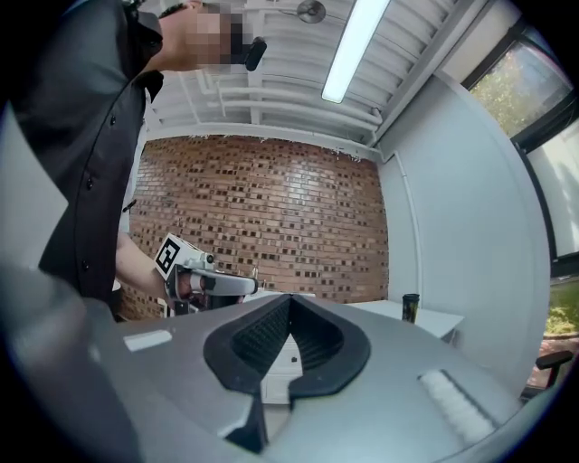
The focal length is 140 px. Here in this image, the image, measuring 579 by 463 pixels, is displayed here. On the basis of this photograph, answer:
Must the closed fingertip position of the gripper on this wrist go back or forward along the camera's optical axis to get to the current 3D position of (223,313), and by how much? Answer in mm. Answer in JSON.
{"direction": "back", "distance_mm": 44}

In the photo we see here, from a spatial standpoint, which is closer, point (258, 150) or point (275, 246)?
point (275, 246)

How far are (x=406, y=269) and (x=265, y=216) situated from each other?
4.613 ft

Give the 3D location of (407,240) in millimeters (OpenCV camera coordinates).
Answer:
(1084, 125, 1073)

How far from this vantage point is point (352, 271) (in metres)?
1.202

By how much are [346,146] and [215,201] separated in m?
1.737

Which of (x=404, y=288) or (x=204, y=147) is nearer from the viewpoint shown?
(x=404, y=288)

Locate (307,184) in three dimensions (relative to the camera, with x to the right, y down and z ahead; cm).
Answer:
(14.4, -44.1, 136.3)

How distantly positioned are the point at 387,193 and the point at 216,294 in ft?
5.903

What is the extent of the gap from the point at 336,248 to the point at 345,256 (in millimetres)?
112

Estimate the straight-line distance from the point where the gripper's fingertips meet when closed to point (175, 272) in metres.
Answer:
0.202

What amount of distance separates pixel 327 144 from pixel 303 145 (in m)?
0.319

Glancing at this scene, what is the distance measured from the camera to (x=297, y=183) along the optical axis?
135.0 cm

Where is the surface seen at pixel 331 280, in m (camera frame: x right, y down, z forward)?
(0.345, 0.483, 1.157)

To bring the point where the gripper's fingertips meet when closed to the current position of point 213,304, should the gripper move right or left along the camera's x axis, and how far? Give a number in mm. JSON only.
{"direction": "left", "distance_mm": 123}

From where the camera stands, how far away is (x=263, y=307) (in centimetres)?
8.0

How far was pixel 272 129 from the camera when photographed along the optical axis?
1.371 meters

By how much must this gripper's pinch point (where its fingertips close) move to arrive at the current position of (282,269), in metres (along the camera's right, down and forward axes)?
(-0.081, 0.304, 1.022)

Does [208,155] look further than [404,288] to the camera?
Yes

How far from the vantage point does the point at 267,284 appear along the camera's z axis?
1080 millimetres

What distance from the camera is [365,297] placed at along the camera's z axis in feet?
3.797

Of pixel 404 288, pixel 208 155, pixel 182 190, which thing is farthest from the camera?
pixel 208 155

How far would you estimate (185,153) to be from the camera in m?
1.281

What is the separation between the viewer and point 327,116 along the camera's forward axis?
125.2 cm

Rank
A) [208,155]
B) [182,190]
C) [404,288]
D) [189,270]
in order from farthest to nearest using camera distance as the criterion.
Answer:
[208,155], [182,190], [404,288], [189,270]

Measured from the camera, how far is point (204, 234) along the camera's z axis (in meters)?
1.104

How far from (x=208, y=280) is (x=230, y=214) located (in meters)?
1.106
